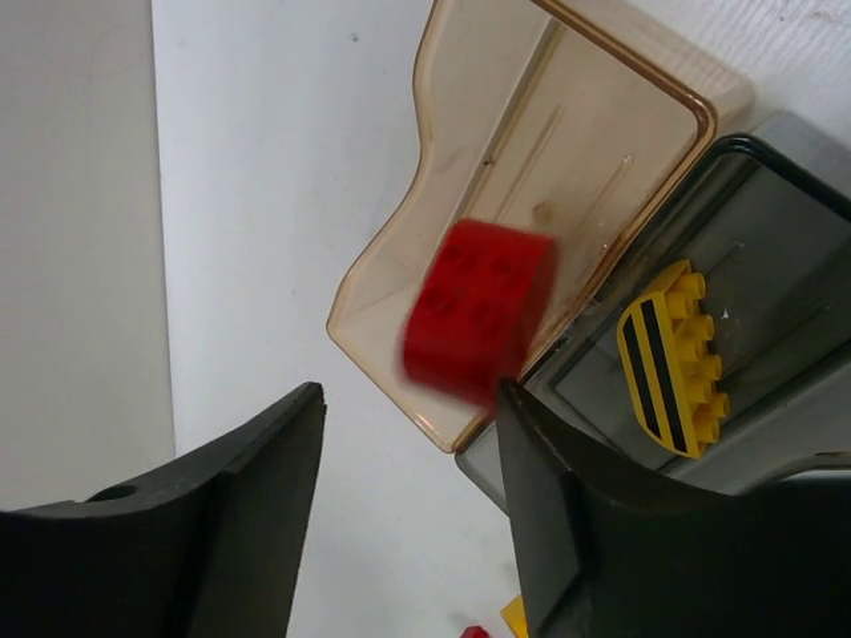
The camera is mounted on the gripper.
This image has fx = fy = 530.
For a person facing the camera, which one is on their right, the red lego at 483,299 or the studded yellow block at 662,328?

the red lego

Would it be a mistake to describe the studded yellow block at 662,328 as being to the right of the red lego at 483,299 in this photo?

no

